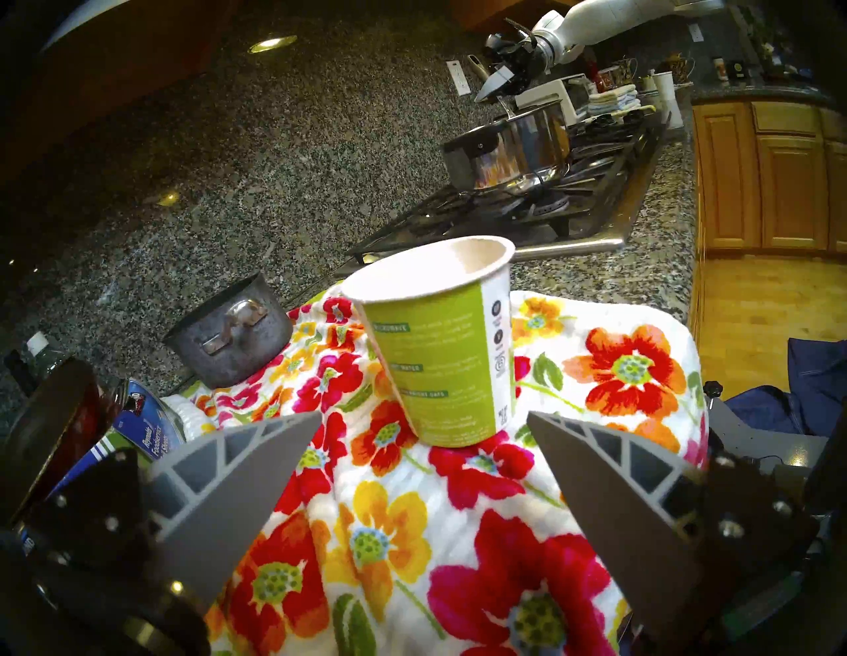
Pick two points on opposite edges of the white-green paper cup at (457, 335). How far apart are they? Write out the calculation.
Physical size ≈ 11.6 cm
Endpoints: (418, 246), (500, 430)
Size in pixels = √((500 − 418)² + (430 − 246)²) = 201 px
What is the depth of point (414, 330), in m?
0.133
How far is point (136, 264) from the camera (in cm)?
44.5
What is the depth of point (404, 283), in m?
0.189
